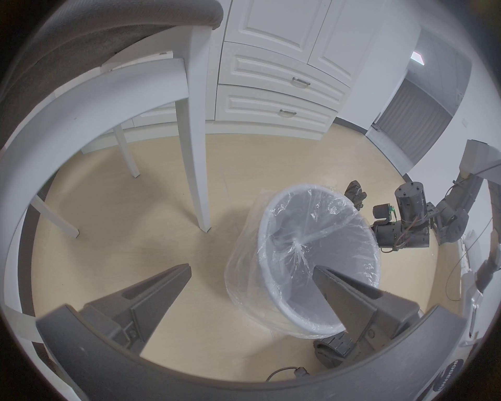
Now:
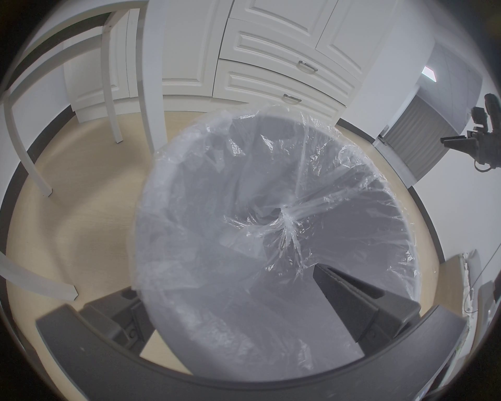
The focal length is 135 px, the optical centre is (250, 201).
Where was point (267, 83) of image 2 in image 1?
[264, 102]
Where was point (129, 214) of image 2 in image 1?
[171, 246]
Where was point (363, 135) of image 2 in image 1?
[356, 127]
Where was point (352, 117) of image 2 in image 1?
[344, 113]
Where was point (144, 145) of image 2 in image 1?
[163, 178]
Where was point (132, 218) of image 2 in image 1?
[175, 249]
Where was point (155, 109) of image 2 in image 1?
[201, 183]
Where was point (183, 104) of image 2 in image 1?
hidden
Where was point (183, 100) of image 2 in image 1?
hidden
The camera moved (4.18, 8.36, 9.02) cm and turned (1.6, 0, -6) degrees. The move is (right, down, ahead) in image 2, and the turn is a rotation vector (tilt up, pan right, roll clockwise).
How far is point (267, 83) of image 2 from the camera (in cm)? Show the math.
Same point in image 1: (264, 102)
Lens distortion: too large to triangulate
Depth ≈ 51.4 cm
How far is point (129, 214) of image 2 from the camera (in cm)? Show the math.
Same point in image 1: (171, 246)
Lens distortion: too large to triangulate
Depth ≈ 24.3 cm
